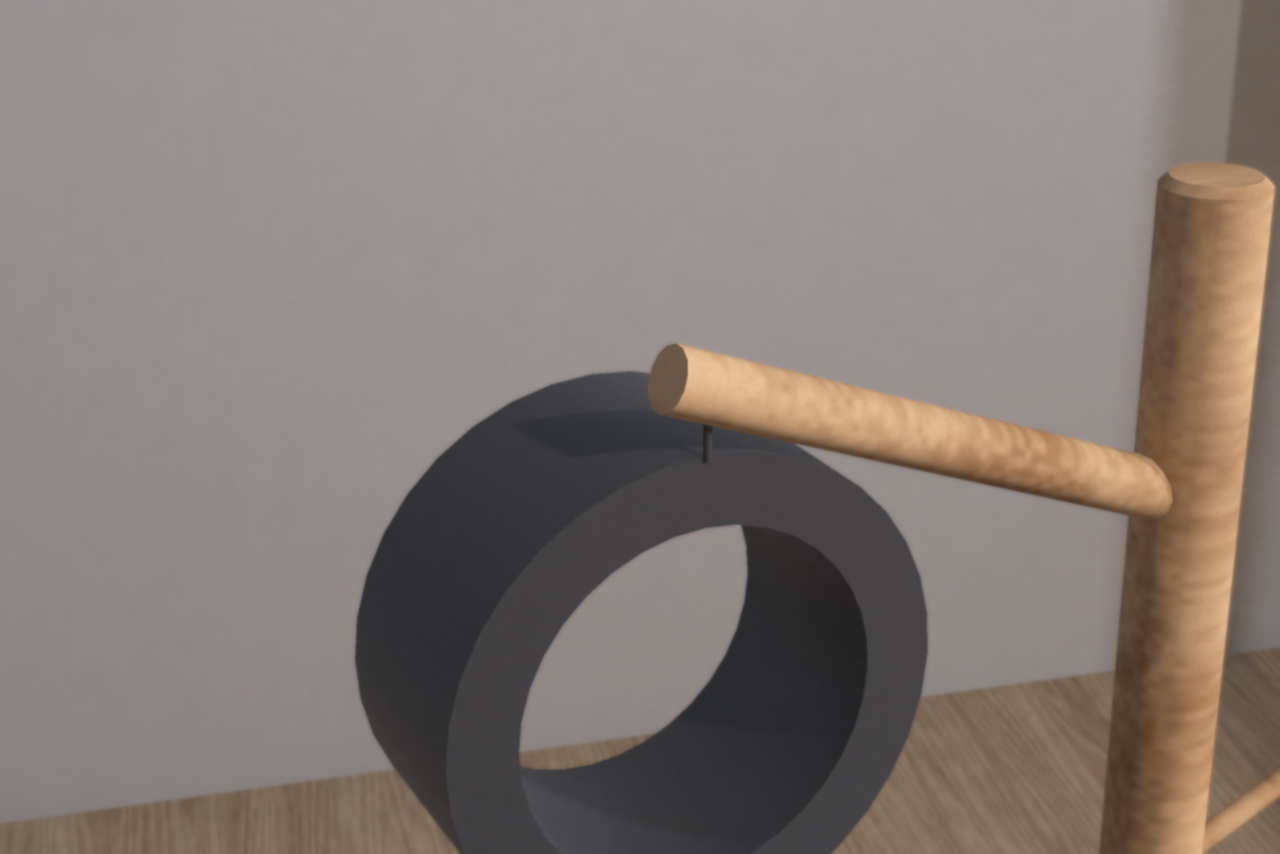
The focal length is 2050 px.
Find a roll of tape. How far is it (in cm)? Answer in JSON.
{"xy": [557, 537], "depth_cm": 36.4}
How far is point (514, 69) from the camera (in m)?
2.495
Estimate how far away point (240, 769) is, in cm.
275.8
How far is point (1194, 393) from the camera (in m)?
0.412
